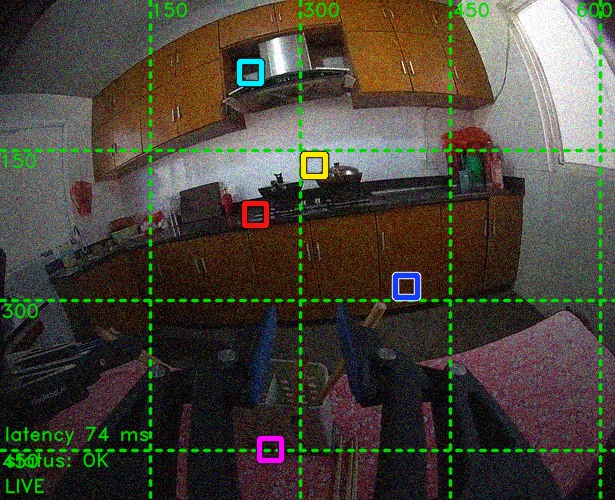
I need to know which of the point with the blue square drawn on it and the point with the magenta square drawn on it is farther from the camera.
Farther: the point with the blue square drawn on it

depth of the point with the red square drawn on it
It's roughly 1.60 meters from the lens.

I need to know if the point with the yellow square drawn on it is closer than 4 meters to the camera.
Yes.

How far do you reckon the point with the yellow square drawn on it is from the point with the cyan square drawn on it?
Roughly 1.04 meters in a straight line.

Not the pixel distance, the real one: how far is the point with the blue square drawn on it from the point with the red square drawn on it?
Approximately 1.12 meters.

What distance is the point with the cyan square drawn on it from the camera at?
Depth: 1.59 meters.

